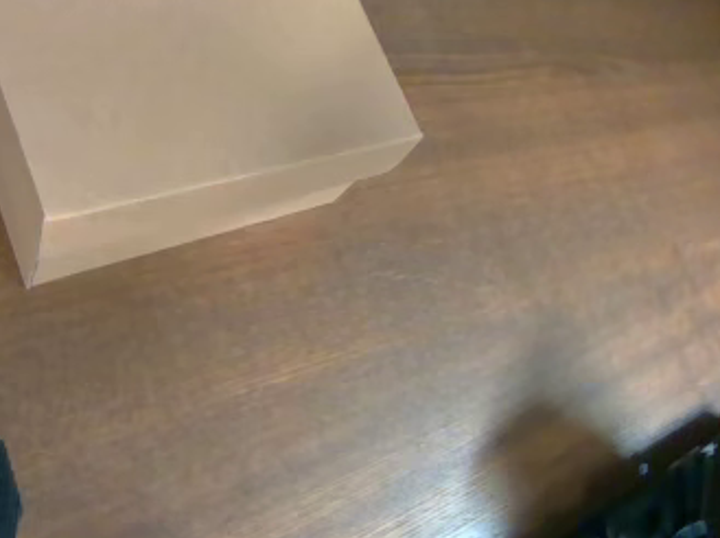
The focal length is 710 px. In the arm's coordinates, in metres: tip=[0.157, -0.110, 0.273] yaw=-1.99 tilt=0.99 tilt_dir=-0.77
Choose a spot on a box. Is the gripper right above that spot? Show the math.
Box: at (184, 99)
Going straight down, the gripper lands at: (70, 527)
Gap right in the picture: about 0.005 m
Gap up in the picture: about 0.175 m
Picture right, in the arm's axes = (cos(yaw), sin(yaw)) = (cos(-1.99), sin(-1.99)) = (-0.407, -0.913)
Picture up, in the arm's axes = (-sin(yaw), cos(yaw)) = (0.913, -0.407)
Move = gap right * picture right + gap up * picture up = 0.005 * (-0.407, -0.913) + 0.175 * (0.913, -0.407) = (0.158, -0.076) m
New position = tip + move = (0.157, -0.110) + (0.158, -0.076) = (0.315, -0.186) m
Distance to move = sqrt(0.158^2 + (-0.076)^2) = 0.175 m
Lined up (within 0.02 m)? 0.175 >= 0.02, so no
